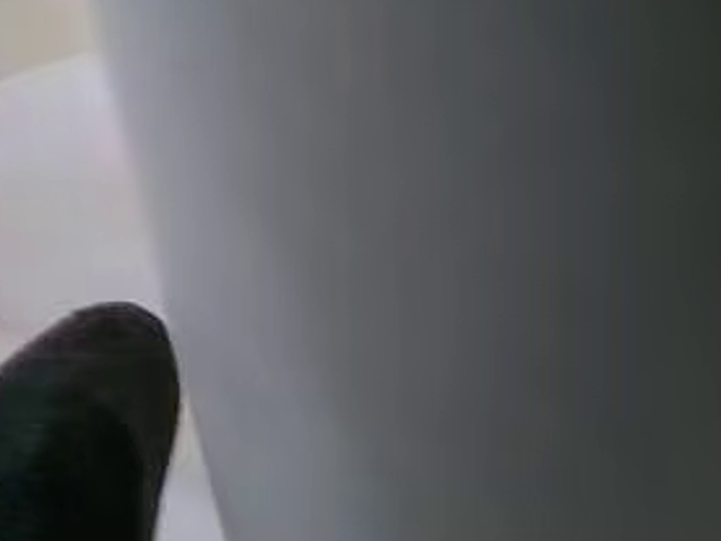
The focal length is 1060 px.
**Can you measure pixel (368,102) to the leg near (625,188)? Answer in m.**
The distance separating pixel (368,102) and the leg near (625,188) is roughly 0.014 meters.

**I'm checking: pixel (162,422) further than 0.033 meters from the camera?**
yes

**Estimate the real-world distance between pixel (141,414) and pixel (63,474). Answer in m.**
The actual distance between pixel (141,414) and pixel (63,474) is close to 0.009 meters.

**Checking: how far is the leg near (625,188) from my camera right now? Answer in m.**
Seen from the camera, the leg near (625,188) lies at a depth of 0.053 meters.

**What's the depth to pixel (706,235)? Answer in m.**
In this image, the depth of pixel (706,235) is roughly 0.053 meters.

**how far between pixel (167,417) and pixel (711,232)
Answer in m.**
The 3D distance between pixel (167,417) and pixel (711,232) comes to 0.045 meters.

**Along the viewing direction, how far away is pixel (63,474)? Answer in m.**
The estimated depth of pixel (63,474) from the camera is 0.069 meters.

